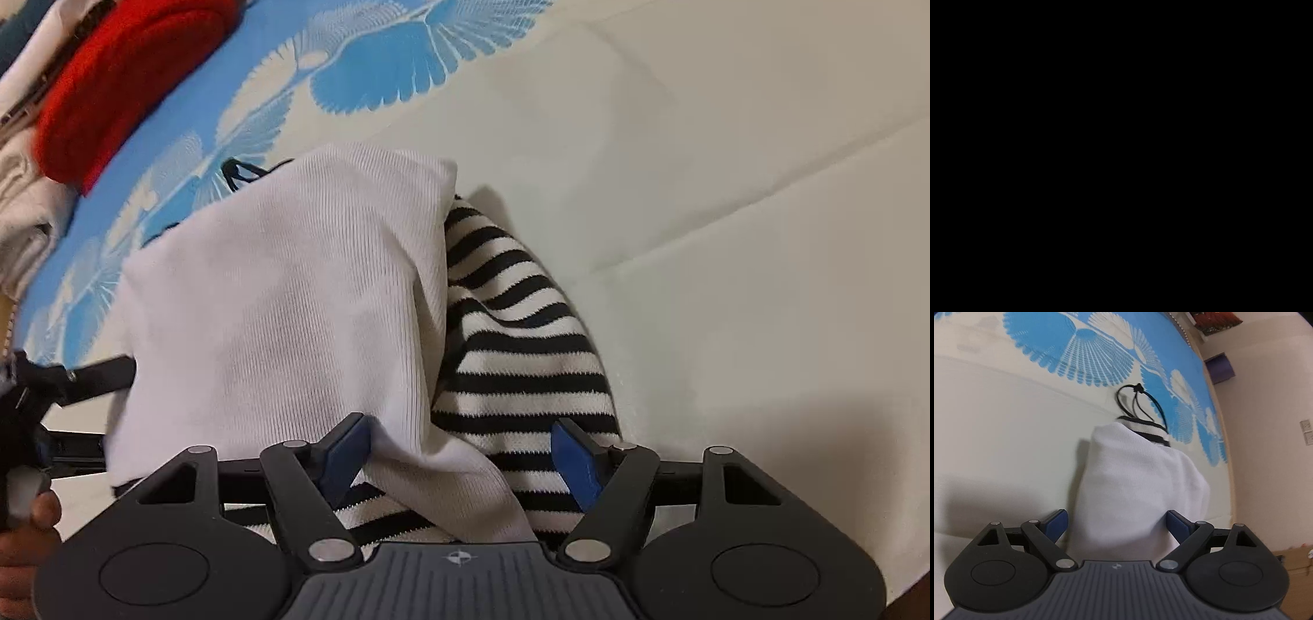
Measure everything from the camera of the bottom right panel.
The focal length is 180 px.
Which one is farther, camera-wise: the small folded garment at pixel (1138, 482) or the purple box at pixel (1219, 368)? Reply in plain English.
Between the small folded garment at pixel (1138, 482) and the purple box at pixel (1219, 368), the object deeper in the scene is the purple box.
Pick the nearer of pixel (1227, 342) and pixel (1144, 461). Reply in plain English.
Of pixel (1227, 342) and pixel (1144, 461), the lower depth value goes to pixel (1144, 461).
From where this photo was taken, how far away is pixel (1139, 464)? Roughly is fine. Reply in plain English.
Looking through the camera, pixel (1139, 464) is about 6 in away.
